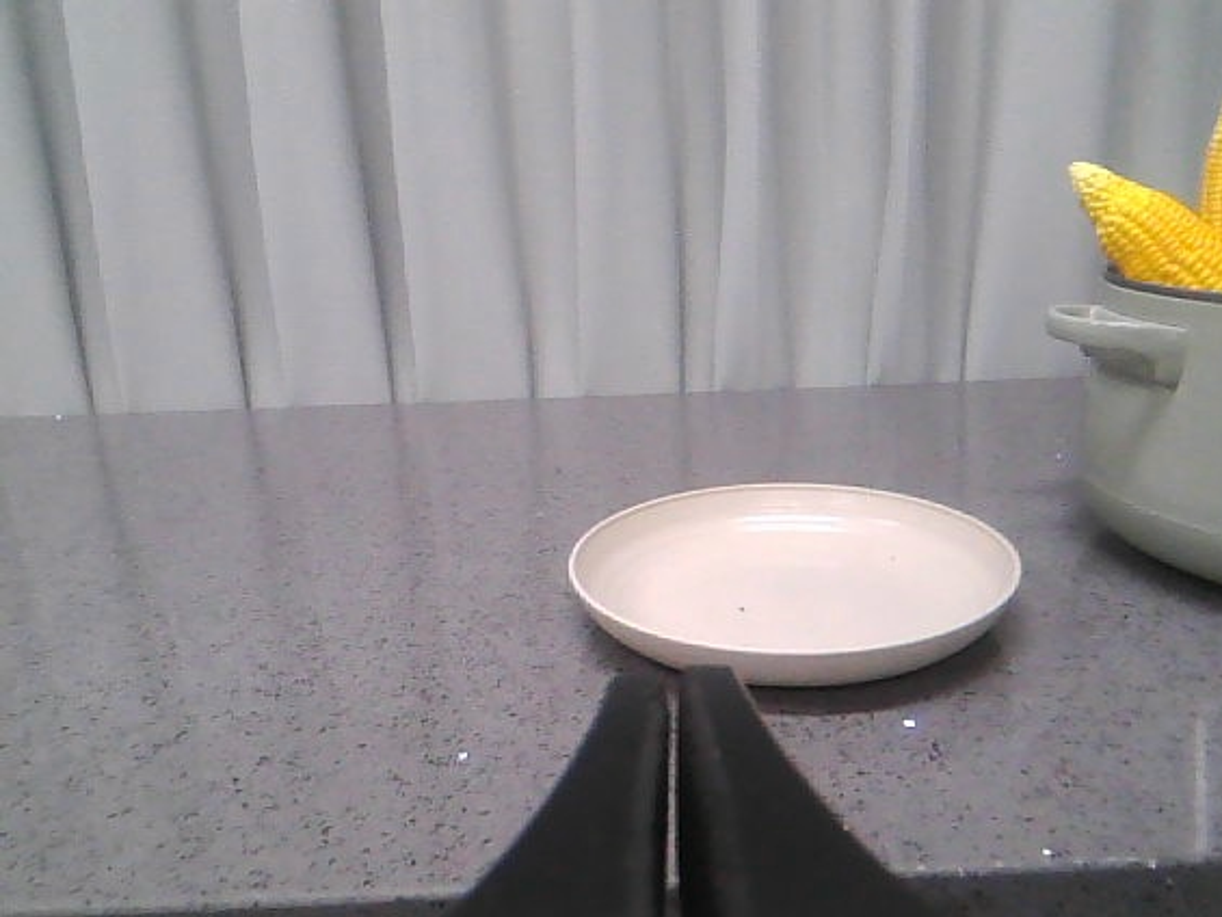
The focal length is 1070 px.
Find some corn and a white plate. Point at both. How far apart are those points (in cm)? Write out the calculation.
Corn: pixel (1156, 238), depth ≈ 50.7 cm
White plate: pixel (781, 582), depth ≈ 49.7 cm
Offset across the image ≈ 23.9 cm
Depth offset = 50.7 - 49.7 = 1.0 cm
Straight-line distance = √(offset across the image² + depth offset²) = √(23.9² + 1.0²) = 23.9 cm
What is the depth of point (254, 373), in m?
0.93
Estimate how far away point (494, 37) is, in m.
0.86
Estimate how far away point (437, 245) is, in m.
0.88
